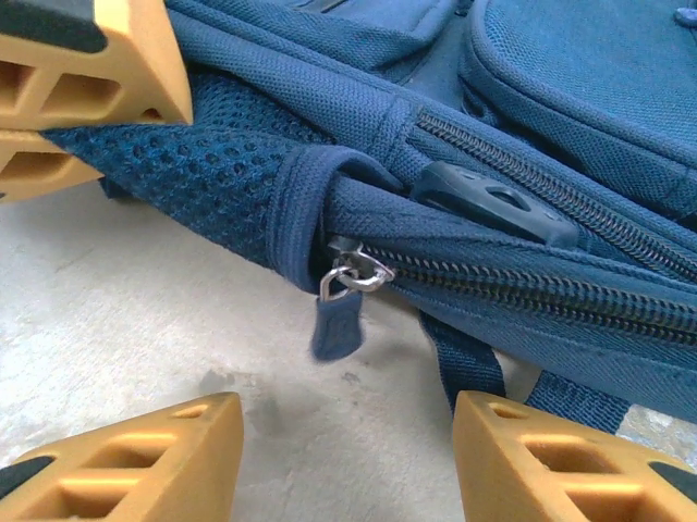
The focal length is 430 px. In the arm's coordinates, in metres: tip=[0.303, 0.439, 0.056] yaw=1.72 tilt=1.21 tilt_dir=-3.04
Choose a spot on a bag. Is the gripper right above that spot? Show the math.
Bag: at (332, 160)
Where the gripper would land: (333, 466)
Gap right in the picture: about -0.009 m
Gap up in the picture: about 0.029 m
Picture right, in the arm's axes = (cos(yaw), sin(yaw)) = (cos(1.72), sin(1.72)) = (-0.149, 0.989)
Picture up, in the arm's axes = (-sin(yaw), cos(yaw)) = (-0.989, -0.149)
Move = gap right * picture right + gap up * picture up = -0.009 * (-0.149, 0.989) + 0.029 * (-0.989, -0.149) = (-0.027, -0.013) m
Goal = tip + move = (0.303, 0.439) + (-0.027, -0.013) = (0.276, 0.426) m
Distance to move = sqrt((-0.027)^2 + (-0.013)^2) = 0.030 m
Lined up (within 0.02 m)? 0.030 >= 0.02, so no
